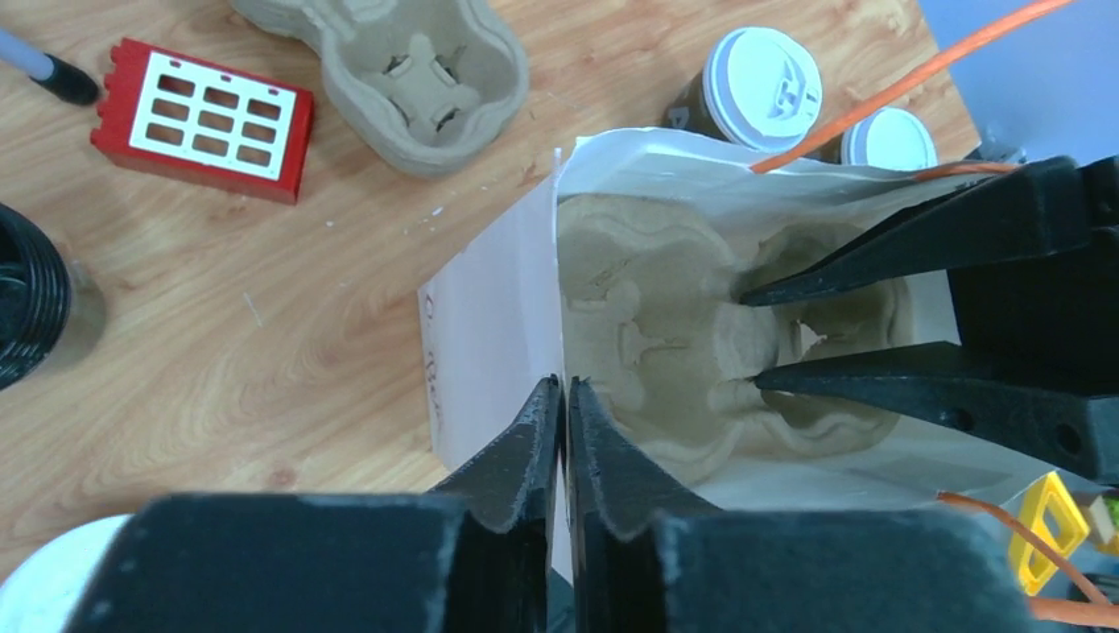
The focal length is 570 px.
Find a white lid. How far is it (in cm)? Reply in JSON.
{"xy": [763, 89], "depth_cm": 38.3}
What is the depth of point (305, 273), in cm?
35.9
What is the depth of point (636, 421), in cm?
24.5
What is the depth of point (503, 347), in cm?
19.1
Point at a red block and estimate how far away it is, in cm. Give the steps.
Position in the image: (203, 124)
Edges: (190, 181), (219, 66)
Span in the image = √((219 - 190)² + (181 - 66)²) = 119 px
True span ≈ 6.7 cm
Distance from the camera = focal length × true span / span in the image = 570 × 6.7 / 119 = 32.1 cm
